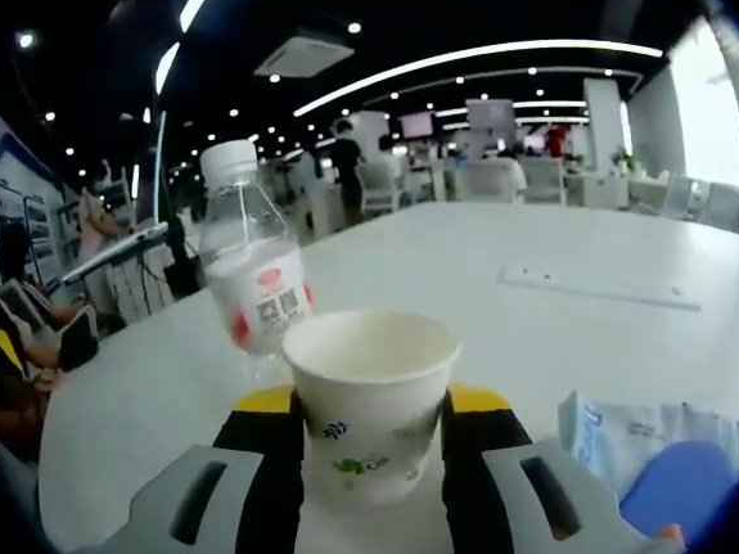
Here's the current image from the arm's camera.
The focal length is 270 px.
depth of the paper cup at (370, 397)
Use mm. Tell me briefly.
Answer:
Close to 76 mm.
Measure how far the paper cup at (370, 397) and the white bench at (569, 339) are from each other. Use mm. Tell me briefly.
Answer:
About 204 mm apart.
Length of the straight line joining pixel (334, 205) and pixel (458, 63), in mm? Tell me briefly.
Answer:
About 3326 mm apart.
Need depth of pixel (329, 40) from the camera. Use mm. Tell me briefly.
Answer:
It's roughly 2168 mm from the lens.
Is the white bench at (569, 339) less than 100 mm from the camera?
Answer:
no
